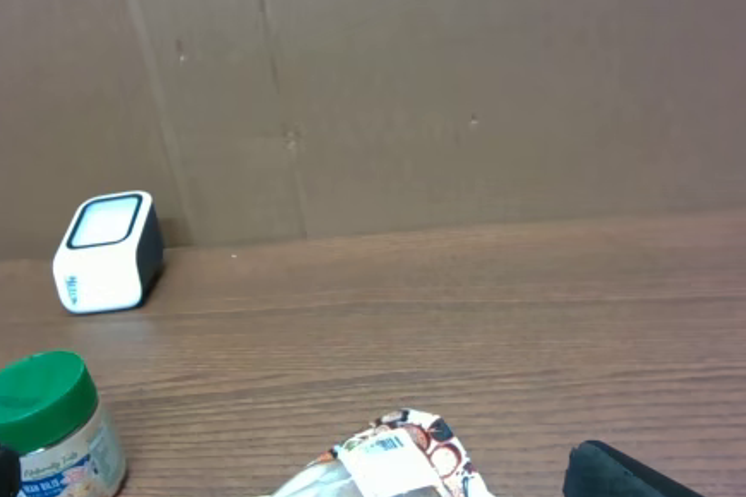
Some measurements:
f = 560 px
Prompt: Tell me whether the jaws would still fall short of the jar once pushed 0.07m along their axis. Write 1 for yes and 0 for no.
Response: 1

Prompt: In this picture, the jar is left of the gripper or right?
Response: left

